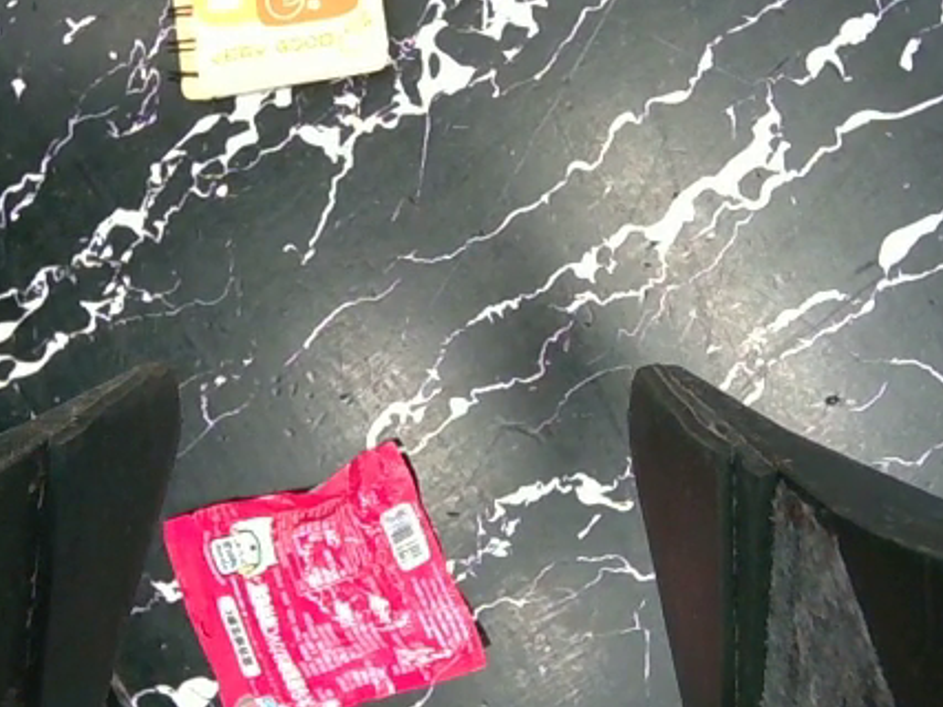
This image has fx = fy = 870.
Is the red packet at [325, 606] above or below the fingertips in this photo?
below
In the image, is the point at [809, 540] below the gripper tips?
yep
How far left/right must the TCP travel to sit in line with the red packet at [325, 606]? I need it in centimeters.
left: 3.8
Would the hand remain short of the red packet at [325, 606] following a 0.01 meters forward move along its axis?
yep
